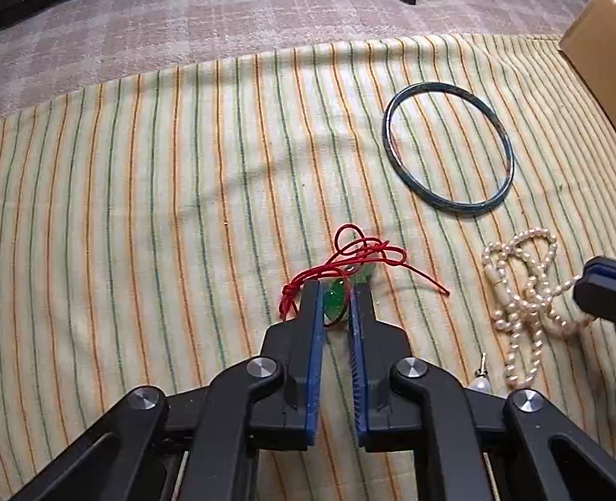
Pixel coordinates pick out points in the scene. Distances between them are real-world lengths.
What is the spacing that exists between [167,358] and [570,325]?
0.17 metres

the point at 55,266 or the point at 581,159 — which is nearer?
the point at 55,266

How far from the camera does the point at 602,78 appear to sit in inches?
6.84

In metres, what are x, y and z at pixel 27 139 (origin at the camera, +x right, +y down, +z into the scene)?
(-0.131, -0.045, 0.134)

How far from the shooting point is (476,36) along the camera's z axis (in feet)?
0.60

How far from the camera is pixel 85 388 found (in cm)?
11.1

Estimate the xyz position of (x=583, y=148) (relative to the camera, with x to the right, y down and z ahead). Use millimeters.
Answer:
(160, -54, 172)

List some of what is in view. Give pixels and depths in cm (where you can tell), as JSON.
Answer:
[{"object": "necklace", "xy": [521, 288]}, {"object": "tangled red cord", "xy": [361, 252]}, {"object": "green pendant", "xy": [335, 301], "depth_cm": 13.0}, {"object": "striped cloth", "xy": [86, 208], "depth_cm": 13.0}]

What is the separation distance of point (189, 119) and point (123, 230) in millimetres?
54

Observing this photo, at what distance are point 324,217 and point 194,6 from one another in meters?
0.14

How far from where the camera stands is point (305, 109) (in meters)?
0.15

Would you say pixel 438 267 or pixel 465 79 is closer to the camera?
pixel 438 267

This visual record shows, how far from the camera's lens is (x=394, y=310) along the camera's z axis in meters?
0.13

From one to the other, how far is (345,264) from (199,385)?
0.217ft

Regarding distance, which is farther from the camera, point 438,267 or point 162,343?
point 438,267

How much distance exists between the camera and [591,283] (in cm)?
11.4

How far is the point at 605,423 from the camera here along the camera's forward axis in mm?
124

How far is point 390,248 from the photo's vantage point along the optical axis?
140mm
